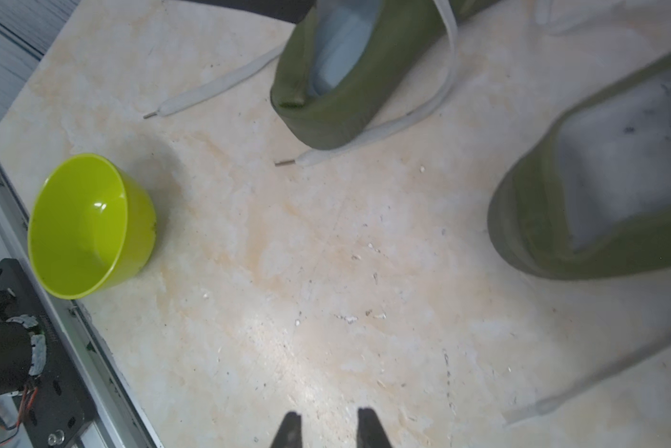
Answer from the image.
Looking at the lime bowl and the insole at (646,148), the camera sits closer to the insole.
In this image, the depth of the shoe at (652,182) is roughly 0.180 m.
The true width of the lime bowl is 0.111 m.
